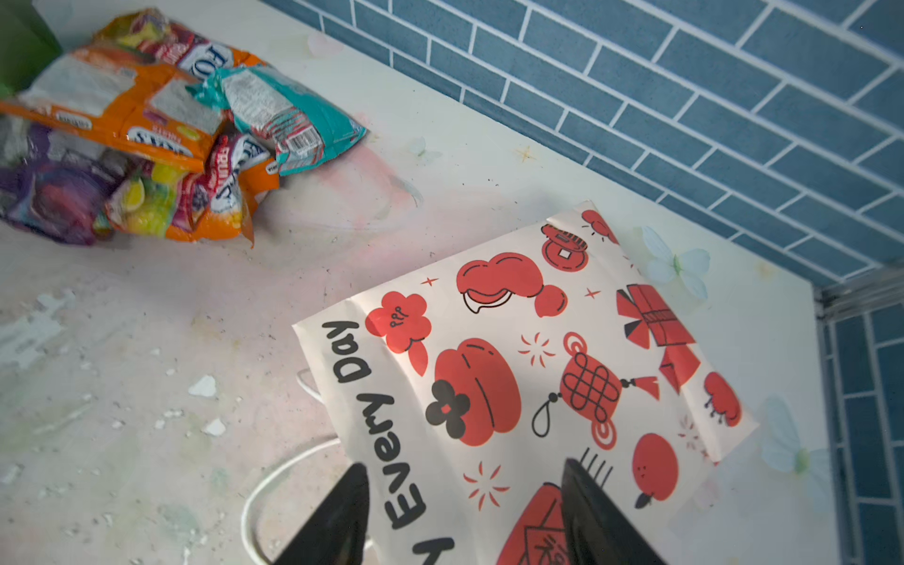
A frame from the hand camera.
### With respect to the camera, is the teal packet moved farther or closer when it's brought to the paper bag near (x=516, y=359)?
closer

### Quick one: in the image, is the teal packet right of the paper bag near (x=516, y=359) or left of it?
left

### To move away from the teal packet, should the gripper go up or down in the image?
down

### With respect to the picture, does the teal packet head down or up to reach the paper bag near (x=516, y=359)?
down

